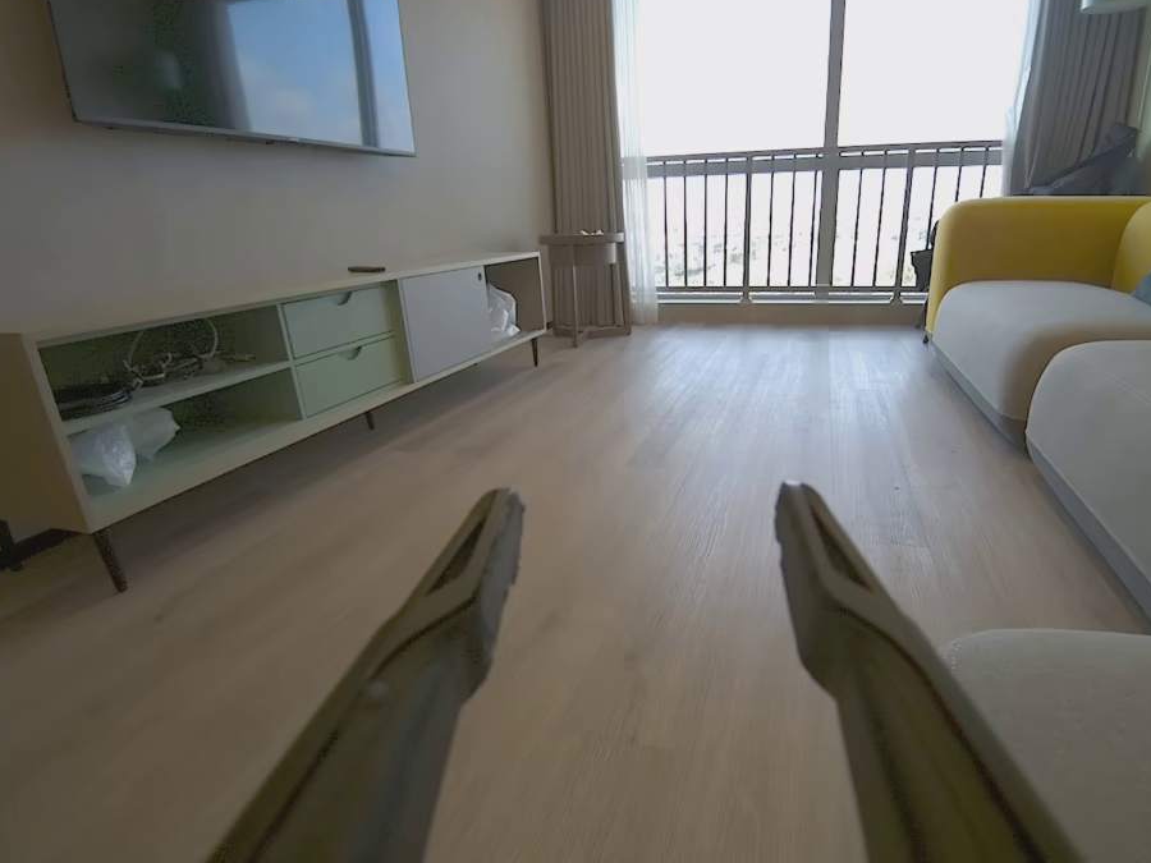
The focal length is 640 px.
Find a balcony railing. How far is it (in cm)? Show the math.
Position in the image: (778, 221)
Edge pixels: (823, 150), (830, 295)
Size in pixels = sqrt((830 - 823)^2 + (295 - 150)^2) = 145 px
Physical size ≈ 71.4 cm
Depth = focal length * physical size / size in pixels = 640 * 71.4 / 145 = 315.1 cm
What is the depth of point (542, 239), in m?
2.977
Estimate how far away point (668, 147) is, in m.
3.264
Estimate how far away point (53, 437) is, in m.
1.002
